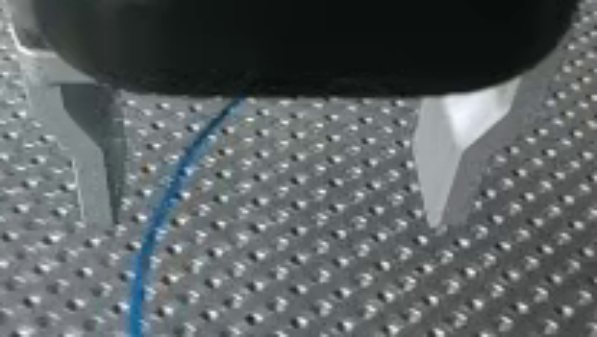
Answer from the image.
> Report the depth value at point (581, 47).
Around 60.8 centimetres
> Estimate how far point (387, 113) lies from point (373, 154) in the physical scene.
Around 4.2 centimetres
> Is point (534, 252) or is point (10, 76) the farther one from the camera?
Point (10, 76)
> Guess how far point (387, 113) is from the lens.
Around 52.5 centimetres
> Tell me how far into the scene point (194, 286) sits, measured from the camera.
Around 39.9 centimetres
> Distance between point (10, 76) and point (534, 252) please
Around 31.5 centimetres
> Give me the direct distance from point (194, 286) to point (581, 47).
Around 34.2 centimetres
